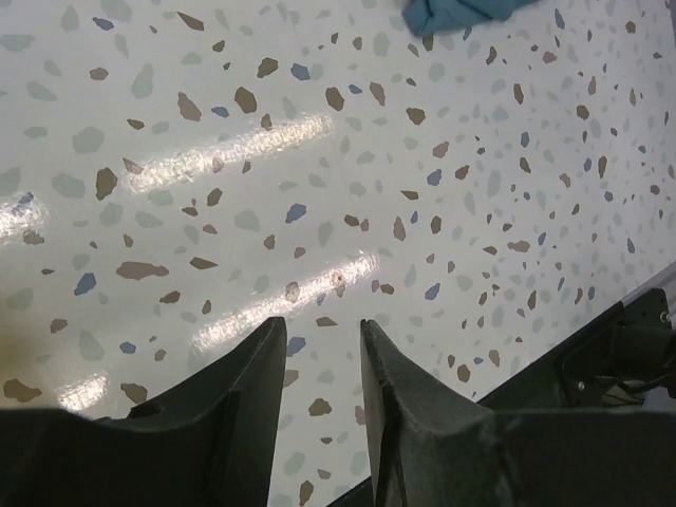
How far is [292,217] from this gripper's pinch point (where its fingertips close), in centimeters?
17.9

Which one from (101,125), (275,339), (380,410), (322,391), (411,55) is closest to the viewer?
(380,410)

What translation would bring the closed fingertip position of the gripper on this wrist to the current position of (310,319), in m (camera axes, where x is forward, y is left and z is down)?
(0.177, 0.019, 0.025)

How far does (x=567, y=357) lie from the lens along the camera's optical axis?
1.439 feet

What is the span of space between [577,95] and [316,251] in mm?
348

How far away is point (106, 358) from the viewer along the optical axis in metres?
0.266

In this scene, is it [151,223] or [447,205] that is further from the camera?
[447,205]

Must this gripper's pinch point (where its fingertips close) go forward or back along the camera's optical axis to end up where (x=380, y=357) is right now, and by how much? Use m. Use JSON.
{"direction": "back", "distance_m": 0.047}

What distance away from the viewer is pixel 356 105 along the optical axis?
1.097 feet

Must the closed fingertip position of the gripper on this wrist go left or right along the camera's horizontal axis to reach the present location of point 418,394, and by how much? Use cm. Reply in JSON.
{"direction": "right", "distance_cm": 2.3}

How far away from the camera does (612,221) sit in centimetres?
48.0

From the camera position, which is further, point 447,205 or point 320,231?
point 447,205

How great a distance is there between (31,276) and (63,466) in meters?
0.271

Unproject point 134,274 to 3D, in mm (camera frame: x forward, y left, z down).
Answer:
(271, 139, 11)

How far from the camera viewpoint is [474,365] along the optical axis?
0.399m

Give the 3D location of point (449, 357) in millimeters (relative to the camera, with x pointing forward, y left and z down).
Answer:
(386, -98, 94)

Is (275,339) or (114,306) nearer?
(275,339)

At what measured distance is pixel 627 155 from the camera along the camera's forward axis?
0.489 metres

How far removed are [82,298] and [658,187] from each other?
2.075 ft

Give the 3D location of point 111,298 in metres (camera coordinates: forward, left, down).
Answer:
(0.266, 0.152, 0.027)

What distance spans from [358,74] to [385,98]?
3.0 cm

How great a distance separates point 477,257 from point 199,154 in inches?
10.42

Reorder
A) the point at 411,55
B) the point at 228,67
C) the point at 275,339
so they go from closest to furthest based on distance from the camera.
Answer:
the point at 275,339 < the point at 228,67 < the point at 411,55

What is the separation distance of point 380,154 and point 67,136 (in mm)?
223

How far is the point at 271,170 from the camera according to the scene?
0.307 m

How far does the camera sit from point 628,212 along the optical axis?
1.619ft

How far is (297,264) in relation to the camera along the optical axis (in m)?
0.319
